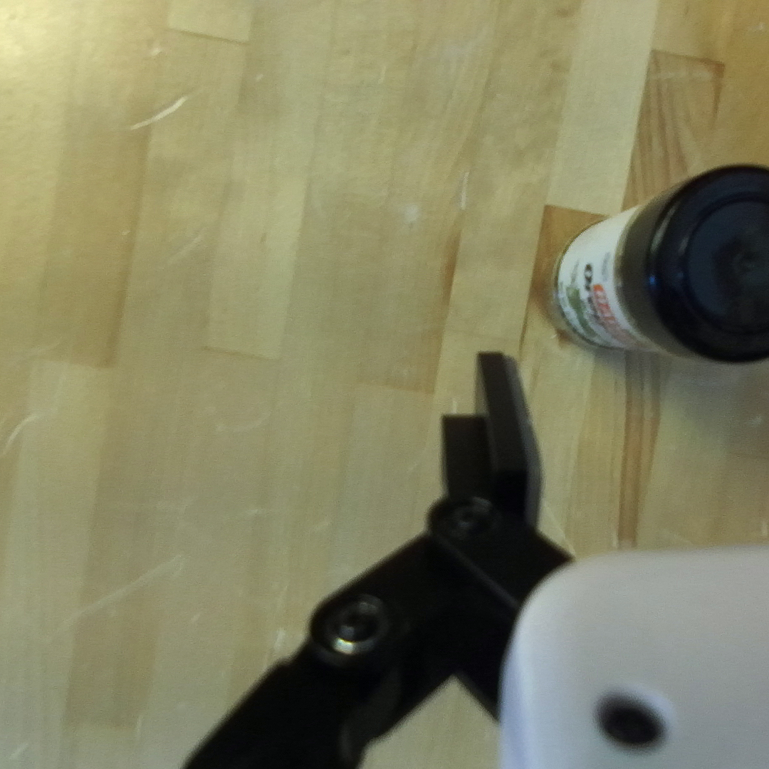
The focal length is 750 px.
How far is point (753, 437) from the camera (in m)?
0.281
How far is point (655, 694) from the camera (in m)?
0.066
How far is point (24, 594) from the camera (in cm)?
26.6
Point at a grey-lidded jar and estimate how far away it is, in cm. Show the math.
Location: (696, 276)
Opposite edges: (683, 355), (705, 174)
Apparent size = sqrt((705 - 683)^2 + (355 - 174)^2) = 182 px
Real size ≈ 4.1 cm
Depth = focal length * real size / apparent size = 750 * 4.1 / 182 = 16.9 cm
